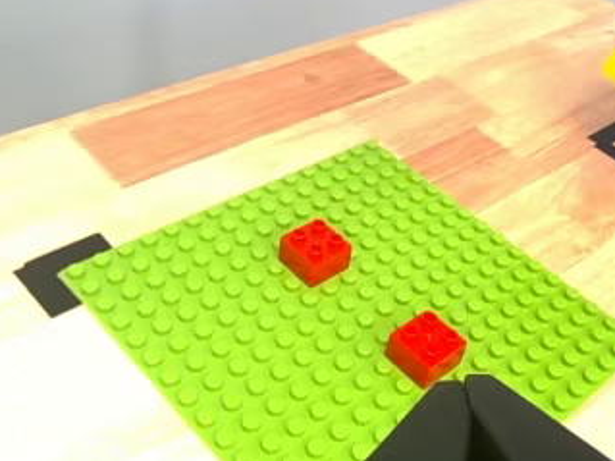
Q1. Depth to the spot at (452, 407), please. In mm, please. Number only.
A1. 89

Q2. Depth to the spot at (255, 20), please. In mm, please. Number only.
A2. 1347

Q3. Depth to the baseplate seen at (245, 369), please. In mm, please. Number only.
A3. 408

Q4. Depth to the spot at (590, 157), please. In mm, please. Number only.
A4. 613

Q5. Depth to the spot at (590, 244), please. In mm, please. Number only.
A5. 524

Q6. Depth to the spot at (319, 313), please. In mm, please. Number only.
A6. 444

Q7. What's the camera depth reading for the spot at (120, 288) (mm)? Number only.
A7. 446

